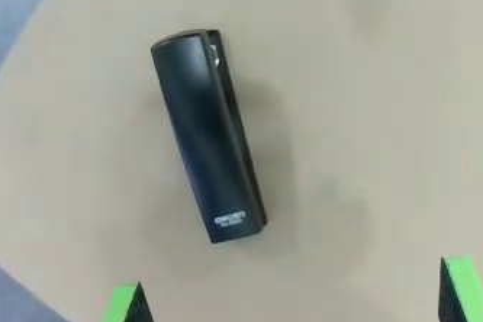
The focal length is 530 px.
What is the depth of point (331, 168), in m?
0.307
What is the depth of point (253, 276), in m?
0.311
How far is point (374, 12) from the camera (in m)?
0.302
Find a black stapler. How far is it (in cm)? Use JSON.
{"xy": [189, 60], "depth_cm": 24.9}
